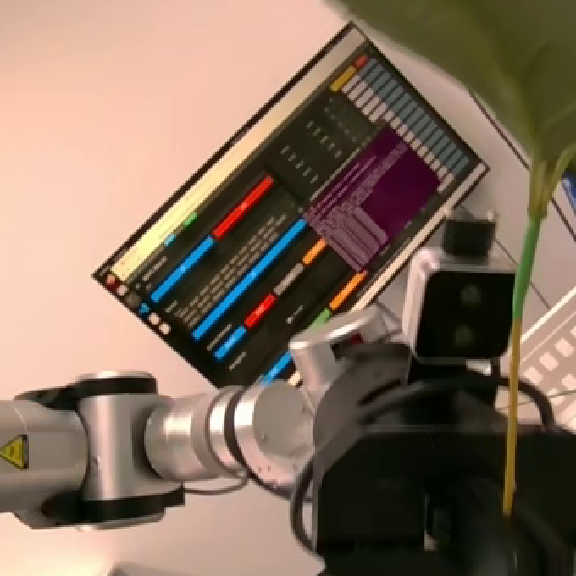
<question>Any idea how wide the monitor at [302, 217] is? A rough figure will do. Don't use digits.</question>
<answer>sixty centimetres</answer>
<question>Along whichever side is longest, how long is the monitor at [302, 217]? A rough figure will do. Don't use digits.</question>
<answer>one hundred ten centimetres</answer>
